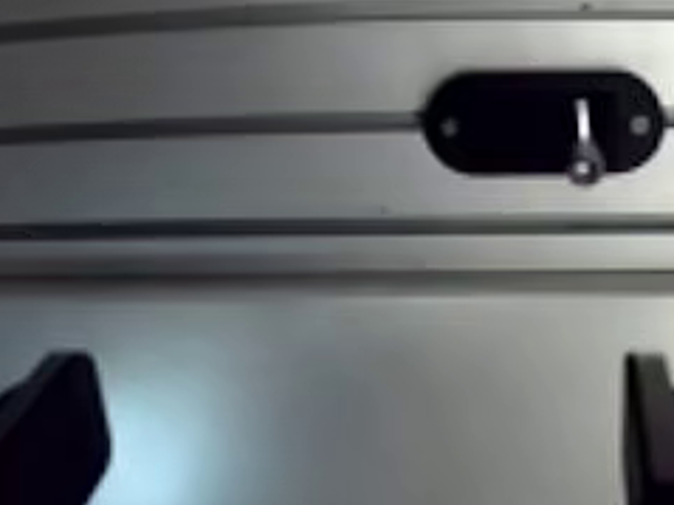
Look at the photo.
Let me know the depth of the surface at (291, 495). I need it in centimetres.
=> 55.6 cm
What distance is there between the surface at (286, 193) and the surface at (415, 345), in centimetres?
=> 9.4 cm
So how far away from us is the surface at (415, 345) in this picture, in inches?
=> 20.1 in
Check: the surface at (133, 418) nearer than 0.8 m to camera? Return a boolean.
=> true
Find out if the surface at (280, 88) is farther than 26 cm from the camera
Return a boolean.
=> true
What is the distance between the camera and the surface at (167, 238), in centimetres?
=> 52.1 cm
